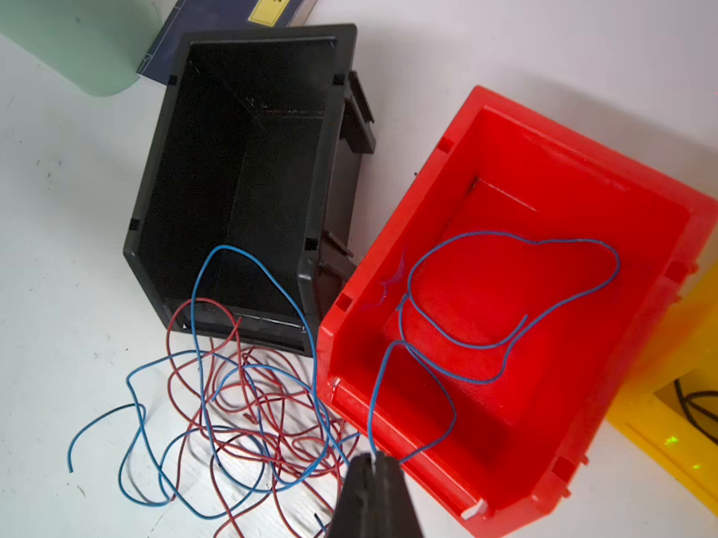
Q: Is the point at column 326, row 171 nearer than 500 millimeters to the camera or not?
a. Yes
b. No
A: a. Yes
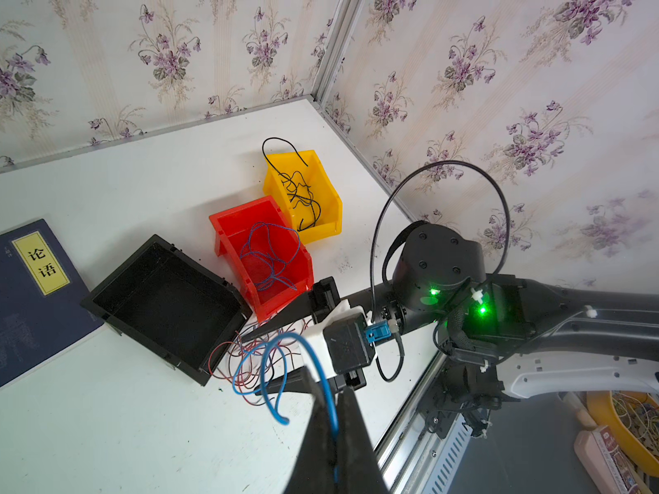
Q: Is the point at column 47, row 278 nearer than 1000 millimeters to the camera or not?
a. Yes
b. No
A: a. Yes
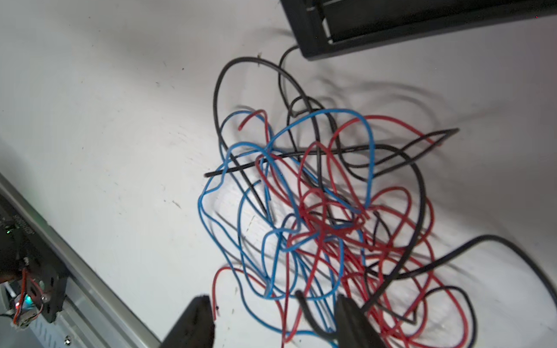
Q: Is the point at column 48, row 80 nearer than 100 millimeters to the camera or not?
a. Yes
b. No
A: b. No
